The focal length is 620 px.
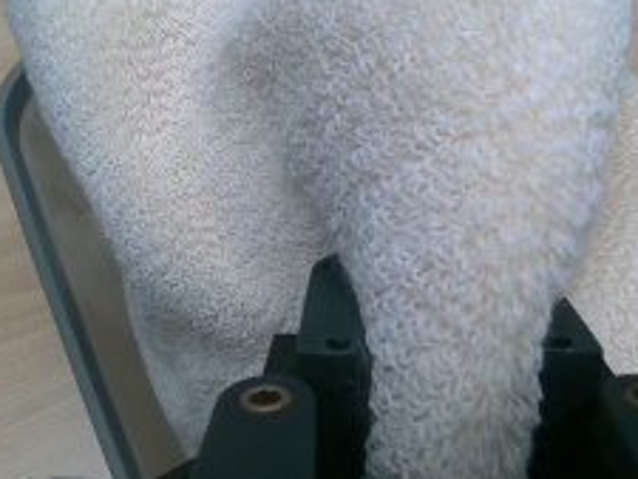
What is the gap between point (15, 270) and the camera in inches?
12.16

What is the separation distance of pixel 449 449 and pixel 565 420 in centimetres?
1.6

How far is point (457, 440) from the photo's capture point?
0.233ft

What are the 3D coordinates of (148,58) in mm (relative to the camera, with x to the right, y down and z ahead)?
(-28, -30, 104)

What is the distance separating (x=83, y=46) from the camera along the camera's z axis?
4.04 inches

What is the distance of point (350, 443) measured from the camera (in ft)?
0.248

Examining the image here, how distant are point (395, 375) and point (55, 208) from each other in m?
0.191

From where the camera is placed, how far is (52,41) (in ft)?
0.336

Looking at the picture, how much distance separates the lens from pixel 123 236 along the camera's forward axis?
109 millimetres

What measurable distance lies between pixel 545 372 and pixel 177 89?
0.238ft

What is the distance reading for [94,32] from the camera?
0.103 m

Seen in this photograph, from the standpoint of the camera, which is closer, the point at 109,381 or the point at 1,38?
the point at 109,381

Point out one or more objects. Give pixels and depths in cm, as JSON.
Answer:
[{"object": "towel", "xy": [455, 352], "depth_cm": 7.2}]

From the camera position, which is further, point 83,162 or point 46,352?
point 46,352

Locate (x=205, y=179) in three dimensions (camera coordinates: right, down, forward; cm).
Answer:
(-1.9, -1.0, 10.4)

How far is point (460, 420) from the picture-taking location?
0.071 meters

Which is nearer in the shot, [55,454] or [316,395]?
[316,395]
